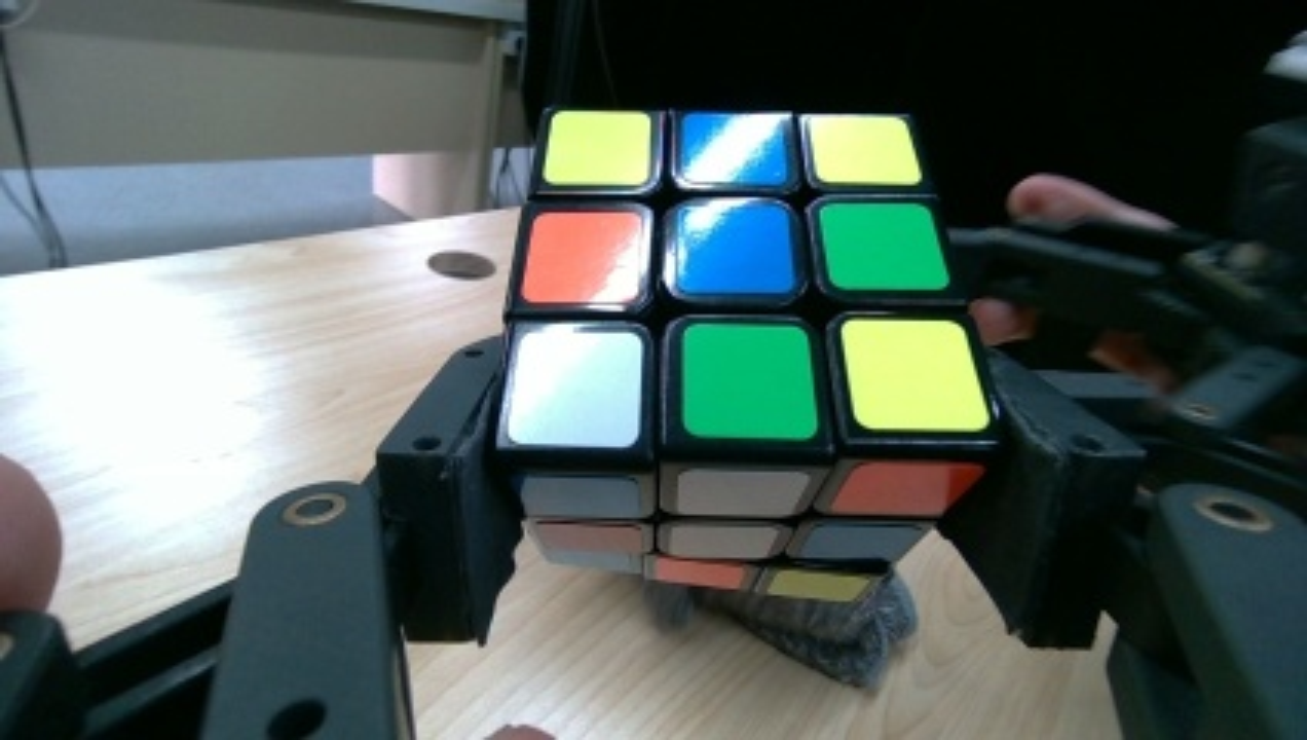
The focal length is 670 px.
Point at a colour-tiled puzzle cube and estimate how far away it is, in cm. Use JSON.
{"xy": [747, 430], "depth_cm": 7.9}
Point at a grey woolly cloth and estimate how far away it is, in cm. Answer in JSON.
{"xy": [836, 636], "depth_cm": 25.4}
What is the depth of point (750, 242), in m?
0.090
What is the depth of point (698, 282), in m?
0.087
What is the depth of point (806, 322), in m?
0.088
